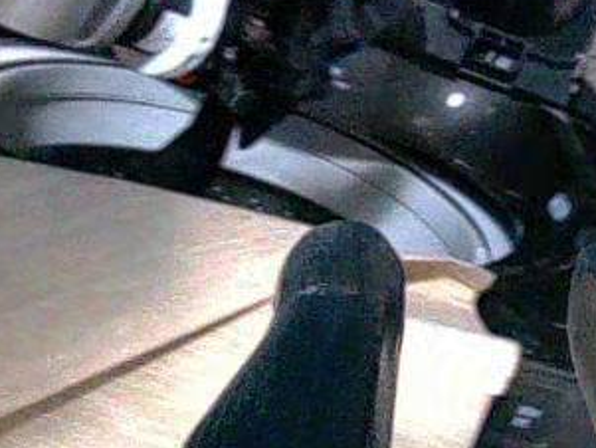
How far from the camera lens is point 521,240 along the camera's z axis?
52.7 cm

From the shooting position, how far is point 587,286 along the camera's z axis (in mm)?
94

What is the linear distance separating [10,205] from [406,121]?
0.42 metres

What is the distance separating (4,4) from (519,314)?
239 millimetres

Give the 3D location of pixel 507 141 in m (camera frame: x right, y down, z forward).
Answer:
(0.173, -0.068, 0.645)

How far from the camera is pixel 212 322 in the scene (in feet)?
0.97

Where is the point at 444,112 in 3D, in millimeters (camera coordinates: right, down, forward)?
(122, -94, 658)

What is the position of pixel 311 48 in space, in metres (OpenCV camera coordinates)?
(0.007, -0.087, 0.400)

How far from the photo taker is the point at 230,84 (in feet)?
1.36

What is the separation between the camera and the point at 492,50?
2.103 feet

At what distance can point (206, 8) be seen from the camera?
0.34 metres

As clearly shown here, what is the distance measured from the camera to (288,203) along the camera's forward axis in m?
0.79

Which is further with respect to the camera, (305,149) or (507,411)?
(305,149)

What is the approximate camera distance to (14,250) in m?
0.30

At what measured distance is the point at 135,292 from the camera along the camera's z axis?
0.29 meters

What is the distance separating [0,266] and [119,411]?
0.214ft

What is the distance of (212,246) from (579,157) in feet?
1.18

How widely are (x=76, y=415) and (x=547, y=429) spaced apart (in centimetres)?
17.6

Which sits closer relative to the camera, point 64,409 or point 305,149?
point 64,409

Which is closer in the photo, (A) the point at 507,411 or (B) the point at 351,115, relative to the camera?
(A) the point at 507,411

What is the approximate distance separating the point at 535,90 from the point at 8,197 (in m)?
0.46
